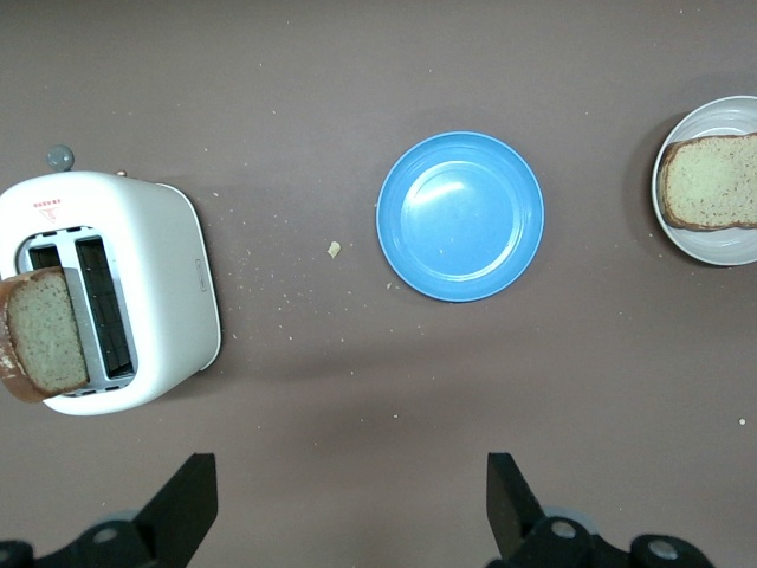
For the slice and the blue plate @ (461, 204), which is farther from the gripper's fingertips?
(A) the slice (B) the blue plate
(B)
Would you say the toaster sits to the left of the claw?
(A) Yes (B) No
(A)
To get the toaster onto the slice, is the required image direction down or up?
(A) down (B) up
(A)
